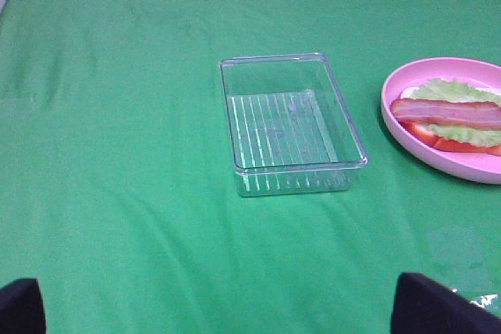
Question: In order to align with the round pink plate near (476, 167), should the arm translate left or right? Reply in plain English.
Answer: With respect to the fingers, the round pink plate near (476, 167) is located on the right.

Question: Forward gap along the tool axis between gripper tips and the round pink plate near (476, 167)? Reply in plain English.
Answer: Only counting the approach direction, the round pink plate near (476, 167) is forward of the fingertip plane by 0.323 m.

